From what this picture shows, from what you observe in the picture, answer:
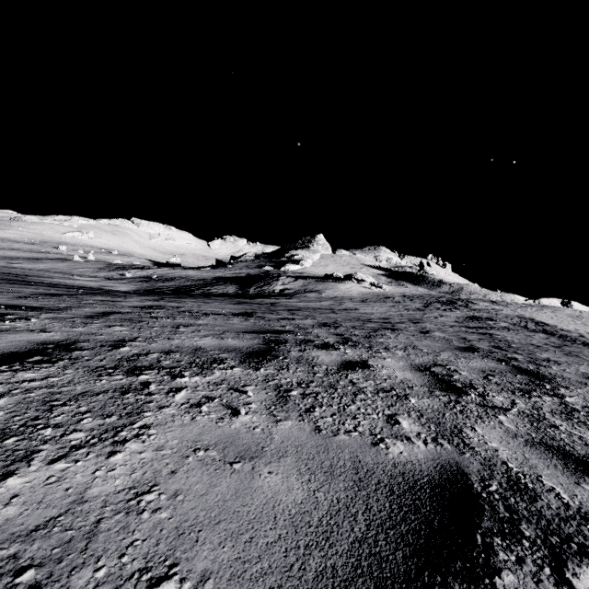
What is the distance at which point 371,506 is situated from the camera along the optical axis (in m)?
1.26

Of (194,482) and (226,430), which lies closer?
(194,482)

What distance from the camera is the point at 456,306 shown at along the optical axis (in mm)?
24141

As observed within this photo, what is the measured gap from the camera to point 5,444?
1.32 metres

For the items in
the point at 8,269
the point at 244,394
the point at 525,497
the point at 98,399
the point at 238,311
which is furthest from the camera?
the point at 8,269

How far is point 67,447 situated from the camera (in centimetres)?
136

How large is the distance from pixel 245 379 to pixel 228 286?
29.5 meters

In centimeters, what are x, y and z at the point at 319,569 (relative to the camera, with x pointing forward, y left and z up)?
(95, -8, -89)

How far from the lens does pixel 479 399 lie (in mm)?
2910

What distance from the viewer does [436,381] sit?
3.36 m

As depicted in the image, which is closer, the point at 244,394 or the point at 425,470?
the point at 425,470

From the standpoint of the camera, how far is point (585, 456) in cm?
201

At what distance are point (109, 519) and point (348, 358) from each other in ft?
10.4

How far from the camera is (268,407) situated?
82.1 inches

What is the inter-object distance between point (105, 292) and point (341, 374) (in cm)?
908

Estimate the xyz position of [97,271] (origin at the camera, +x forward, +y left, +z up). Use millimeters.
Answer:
(42719, 28635, 3271)

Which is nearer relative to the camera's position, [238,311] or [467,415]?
[467,415]

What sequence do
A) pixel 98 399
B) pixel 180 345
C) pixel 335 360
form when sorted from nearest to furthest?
1. pixel 98 399
2. pixel 180 345
3. pixel 335 360

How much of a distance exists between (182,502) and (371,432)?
4.04 feet

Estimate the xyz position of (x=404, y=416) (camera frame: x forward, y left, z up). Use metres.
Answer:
(2.26, -0.84, -0.94)

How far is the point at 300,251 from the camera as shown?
7381cm

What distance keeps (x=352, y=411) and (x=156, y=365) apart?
1719mm

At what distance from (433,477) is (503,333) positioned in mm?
13769
